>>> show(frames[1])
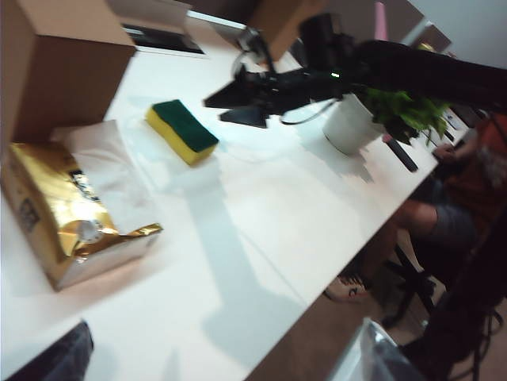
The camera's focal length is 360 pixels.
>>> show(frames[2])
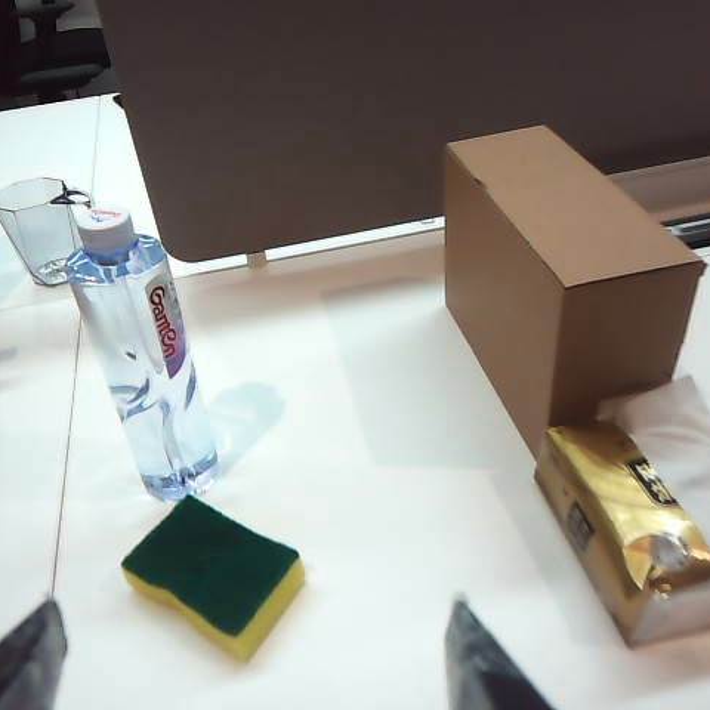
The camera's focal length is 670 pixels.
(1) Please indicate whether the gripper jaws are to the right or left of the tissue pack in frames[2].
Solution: left
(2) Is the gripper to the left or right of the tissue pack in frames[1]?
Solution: right
